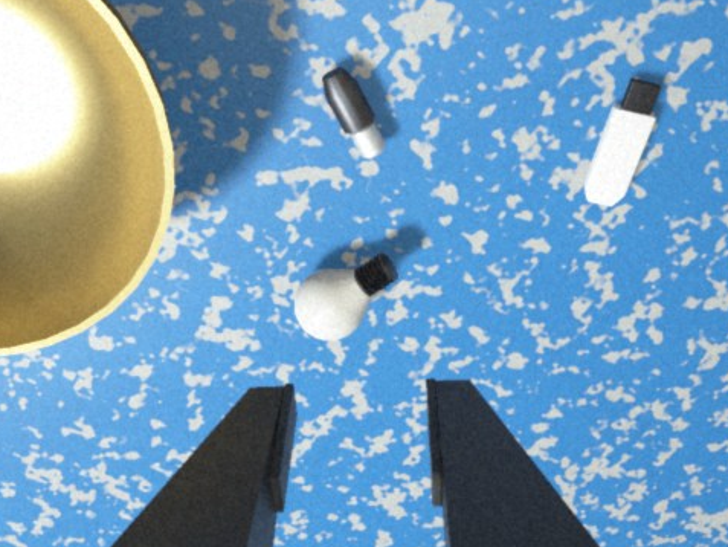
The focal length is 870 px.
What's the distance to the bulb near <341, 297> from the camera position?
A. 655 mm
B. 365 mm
B

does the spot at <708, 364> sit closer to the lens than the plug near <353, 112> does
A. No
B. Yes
A

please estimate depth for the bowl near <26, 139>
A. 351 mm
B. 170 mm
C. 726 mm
A

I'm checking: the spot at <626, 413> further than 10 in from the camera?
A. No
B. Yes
B

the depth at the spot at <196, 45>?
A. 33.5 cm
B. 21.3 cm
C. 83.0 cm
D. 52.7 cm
A

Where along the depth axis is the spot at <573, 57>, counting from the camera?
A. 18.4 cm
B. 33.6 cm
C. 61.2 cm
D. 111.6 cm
B

